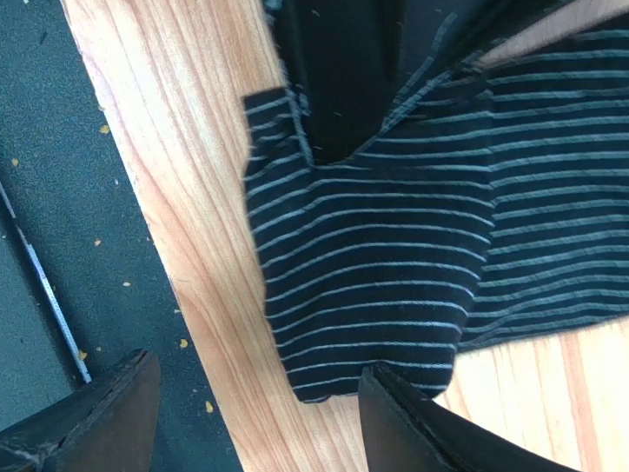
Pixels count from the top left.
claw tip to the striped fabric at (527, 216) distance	0.107 m
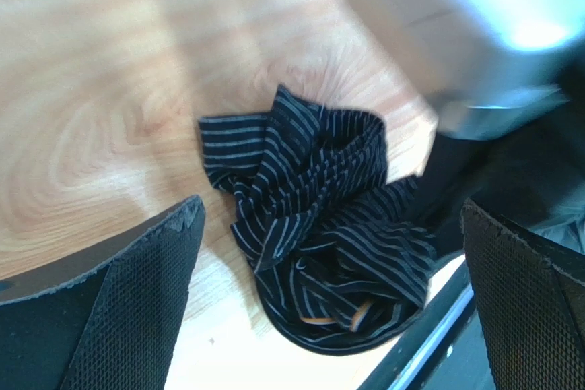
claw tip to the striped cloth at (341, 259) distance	0.033 m
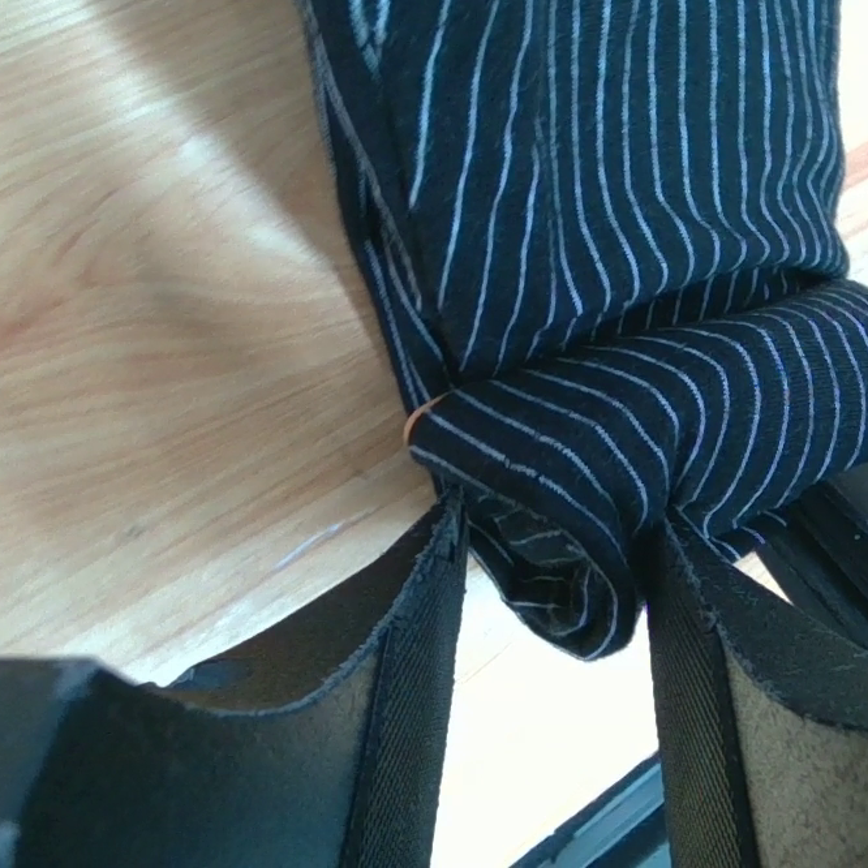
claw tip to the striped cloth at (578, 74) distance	0.072 m
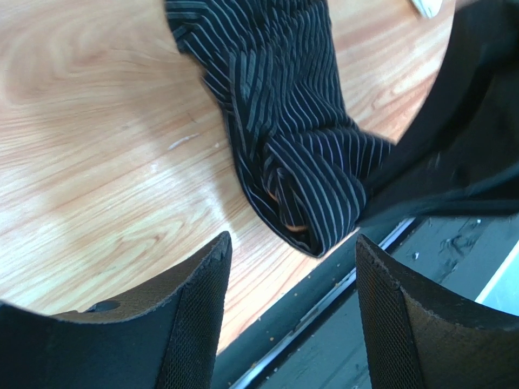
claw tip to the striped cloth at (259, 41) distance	0.119 m
